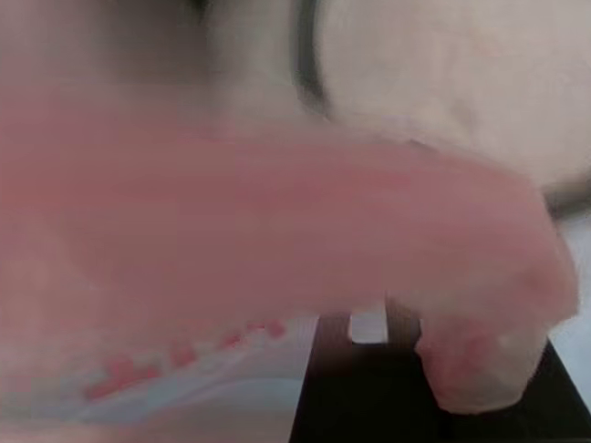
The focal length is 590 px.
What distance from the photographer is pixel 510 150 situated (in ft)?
1.158

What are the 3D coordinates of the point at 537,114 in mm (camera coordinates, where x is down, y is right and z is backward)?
(-65, 147, -337)

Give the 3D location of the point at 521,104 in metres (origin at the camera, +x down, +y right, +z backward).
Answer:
(-0.070, 0.135, -0.333)

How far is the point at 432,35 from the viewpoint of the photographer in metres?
0.308

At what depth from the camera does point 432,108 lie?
0.337m

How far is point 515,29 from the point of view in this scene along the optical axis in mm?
304

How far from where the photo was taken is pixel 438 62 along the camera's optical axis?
31.8 centimetres

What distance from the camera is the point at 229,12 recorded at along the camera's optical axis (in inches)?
11.83

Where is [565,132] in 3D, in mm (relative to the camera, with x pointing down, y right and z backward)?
(-55, 167, -344)

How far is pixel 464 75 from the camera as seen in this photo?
322 mm

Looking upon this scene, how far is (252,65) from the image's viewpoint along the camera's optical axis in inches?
12.53

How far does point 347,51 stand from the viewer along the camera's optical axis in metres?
0.315
